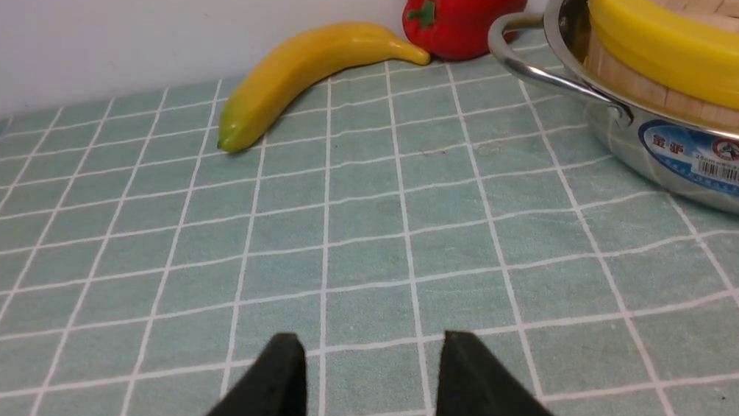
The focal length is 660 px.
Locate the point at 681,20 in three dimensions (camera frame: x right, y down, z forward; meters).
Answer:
(0.131, -0.078, 0.284)

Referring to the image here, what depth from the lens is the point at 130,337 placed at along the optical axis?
341 mm

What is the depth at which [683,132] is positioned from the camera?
0.999 feet

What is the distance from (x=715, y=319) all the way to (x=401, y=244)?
154 millimetres

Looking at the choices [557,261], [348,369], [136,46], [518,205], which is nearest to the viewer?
[348,369]

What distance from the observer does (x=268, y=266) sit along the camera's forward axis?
36.8cm

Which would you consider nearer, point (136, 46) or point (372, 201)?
point (372, 201)

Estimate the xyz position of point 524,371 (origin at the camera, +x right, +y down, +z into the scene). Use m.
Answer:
(0.068, 0.072, 0.292)

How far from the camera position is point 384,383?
0.971ft

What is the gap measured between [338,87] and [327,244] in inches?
7.07

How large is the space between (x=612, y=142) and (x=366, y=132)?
16.5 cm

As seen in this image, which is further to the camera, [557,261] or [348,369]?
[557,261]

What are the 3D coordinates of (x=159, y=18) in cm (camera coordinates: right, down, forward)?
(-16.6, -15.0, 52.6)

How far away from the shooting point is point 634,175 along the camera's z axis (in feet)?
1.25

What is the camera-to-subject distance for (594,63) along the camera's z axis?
0.34 metres

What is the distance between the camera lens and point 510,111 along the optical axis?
0.45 meters

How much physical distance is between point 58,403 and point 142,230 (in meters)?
0.12

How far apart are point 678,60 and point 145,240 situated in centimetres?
30.2

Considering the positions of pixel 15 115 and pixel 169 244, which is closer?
pixel 169 244

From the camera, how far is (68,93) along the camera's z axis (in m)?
0.56

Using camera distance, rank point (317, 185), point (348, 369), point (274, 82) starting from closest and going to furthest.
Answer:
point (348, 369), point (317, 185), point (274, 82)

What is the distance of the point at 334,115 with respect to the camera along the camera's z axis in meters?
0.48

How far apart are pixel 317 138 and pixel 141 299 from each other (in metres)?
0.17
